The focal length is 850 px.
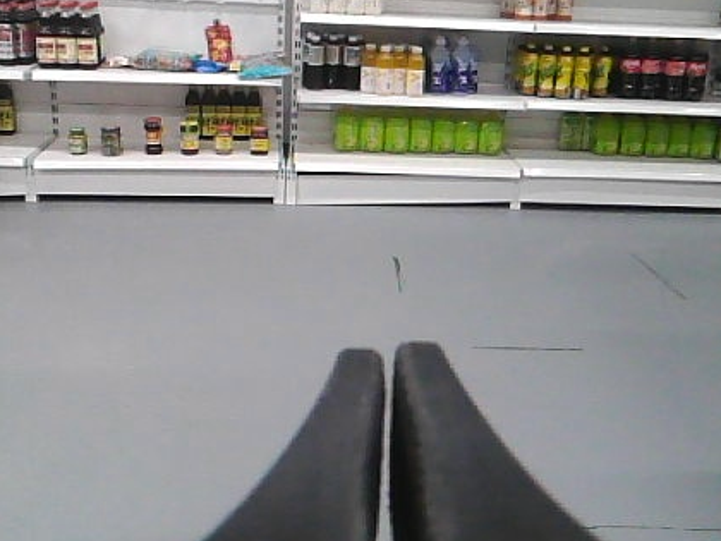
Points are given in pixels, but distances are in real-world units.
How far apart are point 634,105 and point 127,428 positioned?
228.4cm

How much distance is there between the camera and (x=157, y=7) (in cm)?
325.5

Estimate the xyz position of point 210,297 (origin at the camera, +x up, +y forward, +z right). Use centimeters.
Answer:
(-7.7, 249.8, -43.3)

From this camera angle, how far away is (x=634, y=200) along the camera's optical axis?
3.286 m

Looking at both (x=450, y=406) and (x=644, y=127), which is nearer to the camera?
(x=450, y=406)

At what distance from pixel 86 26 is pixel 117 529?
6.633 feet

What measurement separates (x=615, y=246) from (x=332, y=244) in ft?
3.366

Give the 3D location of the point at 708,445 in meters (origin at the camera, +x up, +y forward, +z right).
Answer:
(-0.367, 1.828, 0.733)

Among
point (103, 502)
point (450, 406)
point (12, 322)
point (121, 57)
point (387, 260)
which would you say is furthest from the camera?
point (121, 57)

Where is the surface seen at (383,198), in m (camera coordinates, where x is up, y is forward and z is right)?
(0.277, 3.261, 0.089)

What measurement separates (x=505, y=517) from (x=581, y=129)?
3.548m

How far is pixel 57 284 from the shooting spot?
243.7 cm

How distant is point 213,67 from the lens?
3119 millimetres

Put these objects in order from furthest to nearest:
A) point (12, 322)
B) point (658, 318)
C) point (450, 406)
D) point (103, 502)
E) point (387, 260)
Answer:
point (387, 260) → point (658, 318) → point (12, 322) → point (103, 502) → point (450, 406)

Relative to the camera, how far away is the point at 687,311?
244.4 cm

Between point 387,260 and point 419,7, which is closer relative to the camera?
point 387,260

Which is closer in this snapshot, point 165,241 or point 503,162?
point 165,241

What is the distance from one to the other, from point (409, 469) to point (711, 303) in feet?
8.597

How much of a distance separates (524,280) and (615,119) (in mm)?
1086

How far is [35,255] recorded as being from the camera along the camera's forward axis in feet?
8.614

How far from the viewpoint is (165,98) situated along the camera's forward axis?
3.365 metres

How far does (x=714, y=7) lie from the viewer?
11.157 feet

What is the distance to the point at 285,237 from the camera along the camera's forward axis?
9.267 feet
